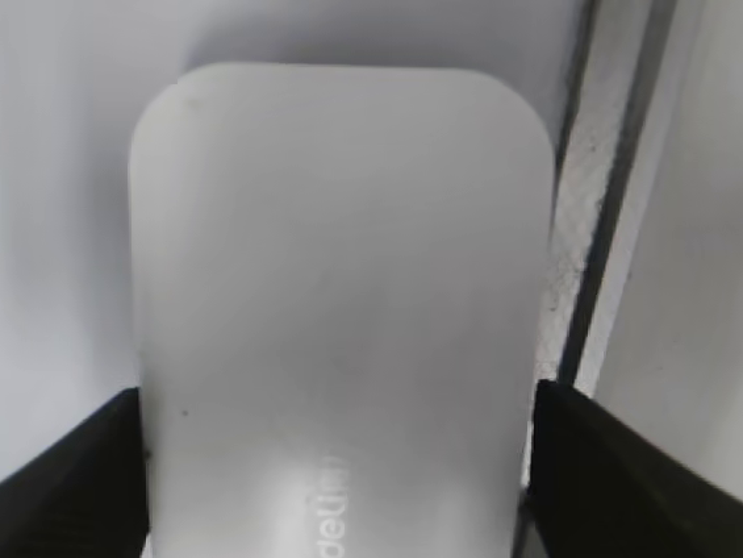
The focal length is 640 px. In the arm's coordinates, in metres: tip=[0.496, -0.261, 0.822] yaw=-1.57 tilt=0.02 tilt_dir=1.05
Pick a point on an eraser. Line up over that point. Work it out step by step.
Eraser: pixel (339, 263)
Where the gripper would land: (342, 427)
Error right in the picture ≈ -0.001 m
Error up in the picture ≈ 0.037 m
Picture right, in the arm's axes = (cos(yaw), sin(yaw)) = (cos(-1.57), sin(-1.57)) = (0.001, -1.000)
Picture up, in the arm's axes = (-sin(yaw), cos(yaw)) = (1.000, 0.001)
Move = error right · picture right + error up · picture up = -0.001 · (0.001, -1.000) + 0.037 · (1.000, 0.001) = (0.037, 0.001) m
Goal = tip + move = (0.496, -0.261) + (0.037, 0.001) = (0.533, -0.260) m
Distance to move = √(0.037² + 0.001²) = 0.037 m
Lined up already (within 0.02 m)? 0.037 ≥ 0.02, so no
